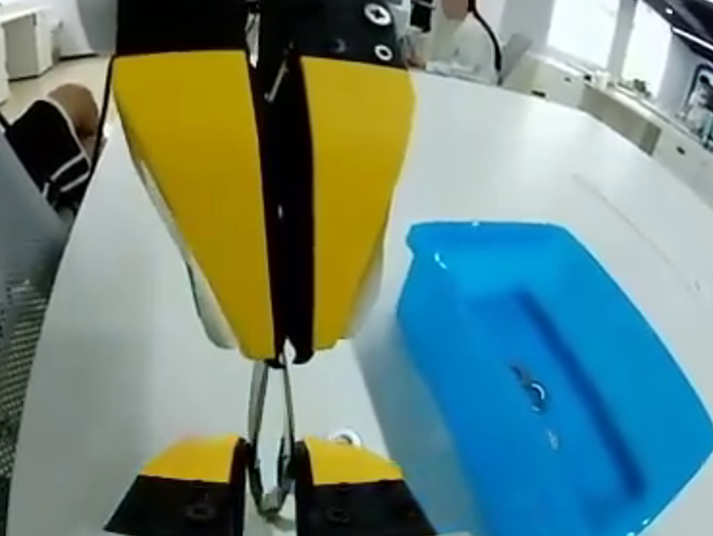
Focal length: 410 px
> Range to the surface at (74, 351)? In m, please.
0.154
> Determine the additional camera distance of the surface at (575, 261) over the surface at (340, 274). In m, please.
0.167
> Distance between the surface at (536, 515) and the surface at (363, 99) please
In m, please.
0.141
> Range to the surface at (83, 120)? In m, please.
0.700
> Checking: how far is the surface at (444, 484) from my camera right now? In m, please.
0.152
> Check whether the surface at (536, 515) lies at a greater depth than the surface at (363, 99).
Yes
